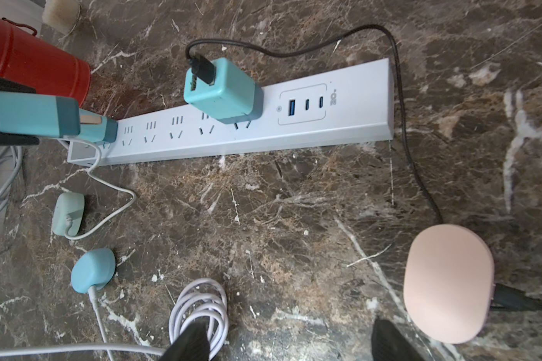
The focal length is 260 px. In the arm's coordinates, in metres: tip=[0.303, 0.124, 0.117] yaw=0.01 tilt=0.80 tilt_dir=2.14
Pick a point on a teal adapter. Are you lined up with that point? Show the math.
Teal adapter: pixel (229, 99)
Going straight down, the gripper lands at: (360, 289)
Gap right in the picture ≈ -0.068 m
Gap up in the picture ≈ 0.121 m
Picture right, in the arm's axes = (cos(yaw), sin(yaw)) = (cos(0.01), sin(0.01)) = (1.000, 0.010)
Picture up, in the arm's axes = (-sin(yaw), cos(yaw)) = (-0.010, 1.000)
Move = gap right × picture right + gap up × picture up = -0.068 × (1.000, 0.010) + 0.121 × (-0.010, 1.000) = (-0.069, 0.120) m
Goal = tip + move = (0.303, 0.124) + (-0.069, 0.120) = (0.234, 0.244) m
Distance to move = √((-0.069)² + 0.120²) = 0.138 m
Lined up (within 0.02 m)? 0.138 ≥ 0.02, so no
